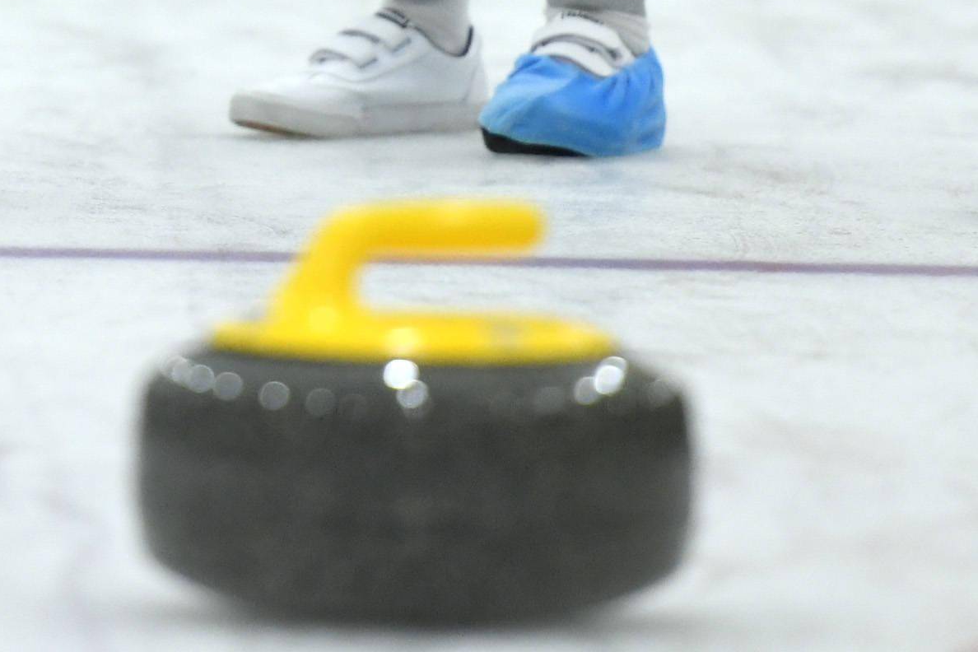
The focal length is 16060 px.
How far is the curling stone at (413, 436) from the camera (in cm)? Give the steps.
Opposite edges: (137, 415), (689, 415)
Physical span ≈ 32.0 cm
Span in the image = 689 - 137 = 552 px
Depth = focal length × physical span / span in the image = 16060 × 32.0 / 552 = 931.0 cm
